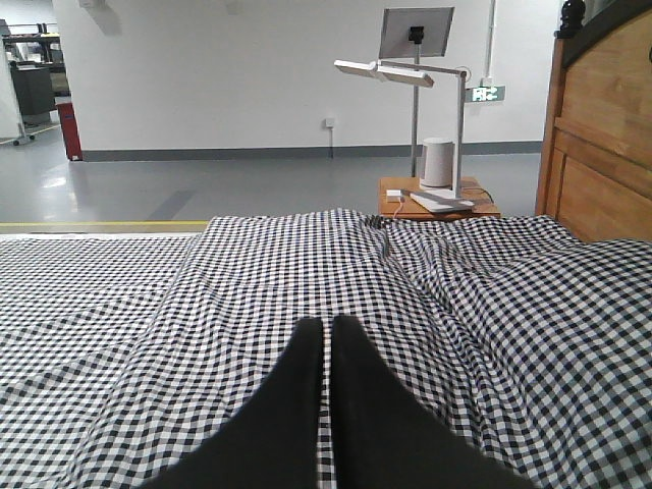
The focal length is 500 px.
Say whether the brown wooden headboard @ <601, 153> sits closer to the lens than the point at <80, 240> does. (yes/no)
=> yes
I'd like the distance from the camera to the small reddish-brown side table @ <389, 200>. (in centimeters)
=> 181.7 centimeters
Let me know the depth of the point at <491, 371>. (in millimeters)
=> 805 millimeters
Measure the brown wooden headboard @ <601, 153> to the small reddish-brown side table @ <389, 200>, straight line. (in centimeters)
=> 75.6 centimeters
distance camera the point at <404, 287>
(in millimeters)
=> 1018 millimeters
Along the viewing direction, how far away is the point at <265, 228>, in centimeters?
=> 137.5 centimeters
